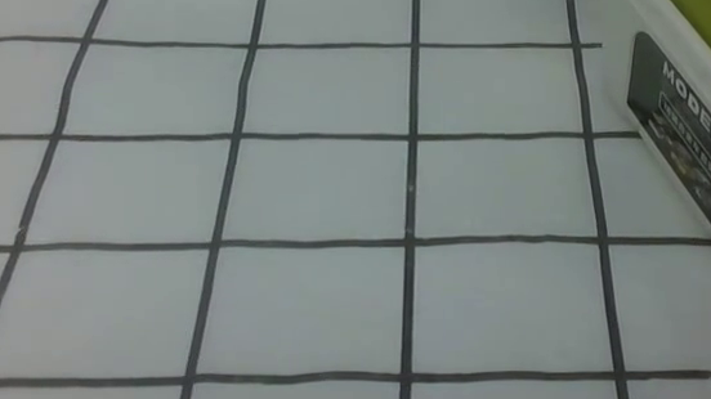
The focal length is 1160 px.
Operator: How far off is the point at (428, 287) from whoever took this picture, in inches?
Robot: 12.7 in
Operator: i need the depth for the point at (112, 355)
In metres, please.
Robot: 0.312 m
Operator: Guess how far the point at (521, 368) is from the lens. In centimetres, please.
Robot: 30.2 cm
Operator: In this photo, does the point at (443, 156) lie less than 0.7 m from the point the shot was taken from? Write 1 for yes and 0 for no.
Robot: 1
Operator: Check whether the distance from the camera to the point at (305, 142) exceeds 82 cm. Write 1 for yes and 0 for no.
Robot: 0
